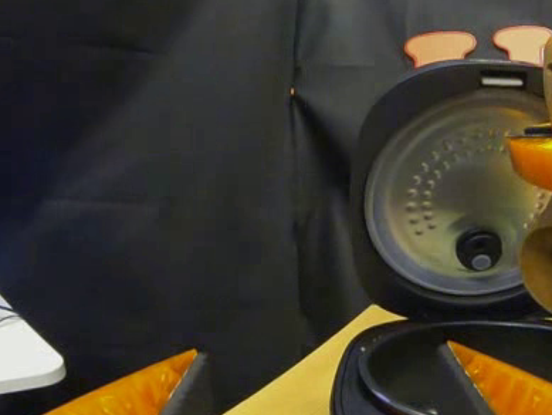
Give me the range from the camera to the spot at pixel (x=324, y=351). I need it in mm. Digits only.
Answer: 601
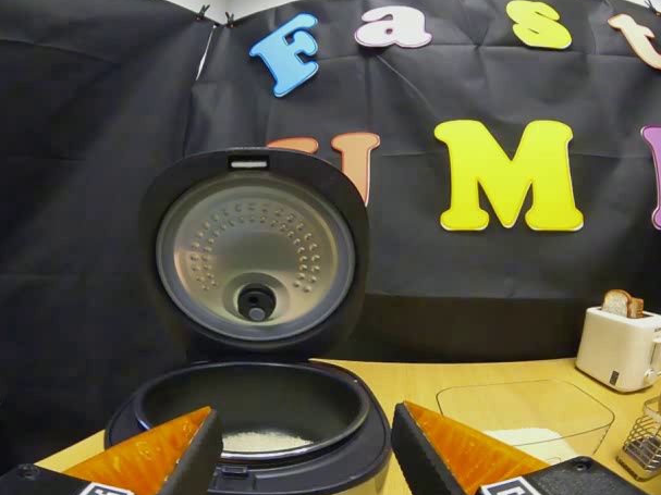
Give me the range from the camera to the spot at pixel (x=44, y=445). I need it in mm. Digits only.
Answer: 517
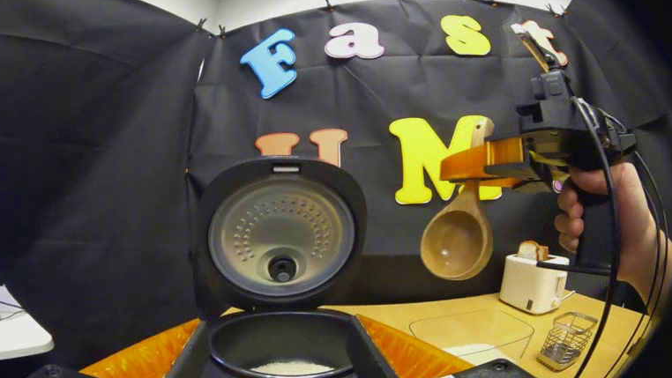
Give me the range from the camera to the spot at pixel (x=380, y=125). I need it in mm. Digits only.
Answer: 830
